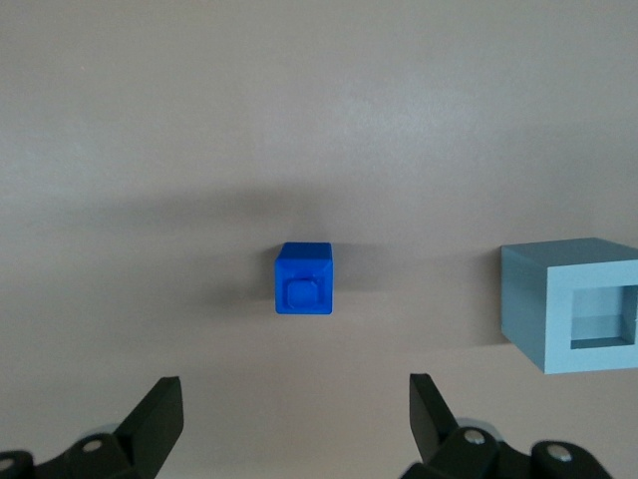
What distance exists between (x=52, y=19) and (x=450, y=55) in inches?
13.60

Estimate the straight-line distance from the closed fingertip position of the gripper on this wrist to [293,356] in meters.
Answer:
0.25

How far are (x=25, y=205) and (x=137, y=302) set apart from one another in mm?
138

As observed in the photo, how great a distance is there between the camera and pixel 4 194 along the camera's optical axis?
1.176 feet

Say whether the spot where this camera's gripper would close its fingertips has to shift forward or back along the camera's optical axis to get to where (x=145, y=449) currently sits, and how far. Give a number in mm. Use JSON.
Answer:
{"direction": "back", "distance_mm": 45}

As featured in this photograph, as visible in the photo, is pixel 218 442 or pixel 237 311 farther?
pixel 218 442

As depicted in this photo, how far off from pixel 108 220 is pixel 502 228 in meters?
0.38

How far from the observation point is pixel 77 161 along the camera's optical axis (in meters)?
0.35

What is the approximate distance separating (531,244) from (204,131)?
32.1 centimetres

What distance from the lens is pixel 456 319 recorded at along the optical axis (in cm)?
38.3

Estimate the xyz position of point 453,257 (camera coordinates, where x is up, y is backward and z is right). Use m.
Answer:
(-0.017, -0.371, 0.125)

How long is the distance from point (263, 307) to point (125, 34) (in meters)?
0.28

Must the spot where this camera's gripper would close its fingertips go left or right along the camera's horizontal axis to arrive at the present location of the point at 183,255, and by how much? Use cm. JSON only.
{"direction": "left", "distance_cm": 12.5}

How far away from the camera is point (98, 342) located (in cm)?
38.8

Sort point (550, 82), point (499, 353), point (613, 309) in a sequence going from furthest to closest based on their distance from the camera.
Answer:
point (499, 353)
point (550, 82)
point (613, 309)

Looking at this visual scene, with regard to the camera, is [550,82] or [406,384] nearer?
[550,82]

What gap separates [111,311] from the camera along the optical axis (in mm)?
382

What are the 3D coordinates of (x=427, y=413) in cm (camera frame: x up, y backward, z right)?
(-5.0, -11.1, 3.0)

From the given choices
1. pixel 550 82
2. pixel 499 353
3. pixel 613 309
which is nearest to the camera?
pixel 613 309

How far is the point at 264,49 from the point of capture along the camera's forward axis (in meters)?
0.33

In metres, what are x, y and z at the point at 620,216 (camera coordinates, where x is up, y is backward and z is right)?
(0.023, -0.362, 0.283)

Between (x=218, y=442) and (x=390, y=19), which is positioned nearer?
(x=390, y=19)

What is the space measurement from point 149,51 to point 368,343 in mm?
339

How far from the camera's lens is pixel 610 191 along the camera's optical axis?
0.36 meters

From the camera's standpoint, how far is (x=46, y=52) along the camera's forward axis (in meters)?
0.33

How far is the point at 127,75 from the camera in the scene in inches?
13.28

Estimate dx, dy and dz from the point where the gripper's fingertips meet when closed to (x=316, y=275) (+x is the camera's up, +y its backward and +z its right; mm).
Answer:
(25, -145, 4)
